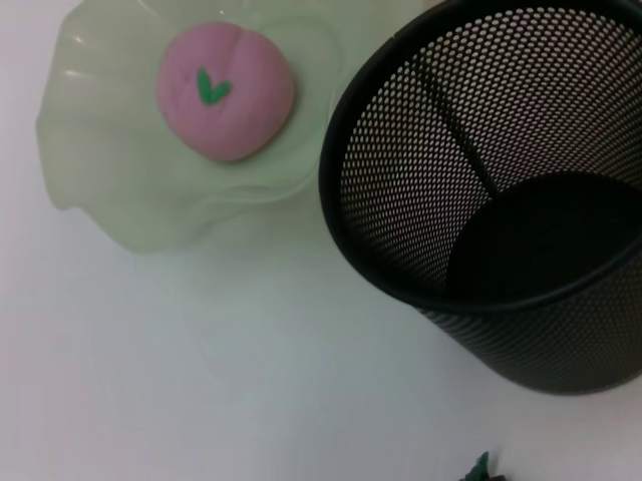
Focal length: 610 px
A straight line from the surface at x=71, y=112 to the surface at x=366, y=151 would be 21.5 centimetres long.
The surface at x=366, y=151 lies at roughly 17.0 centimetres from the camera.
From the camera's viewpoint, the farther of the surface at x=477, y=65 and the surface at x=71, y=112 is the surface at x=71, y=112.
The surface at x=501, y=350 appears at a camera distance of 15.4 centimetres.
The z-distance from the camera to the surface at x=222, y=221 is 30.5 centimetres.
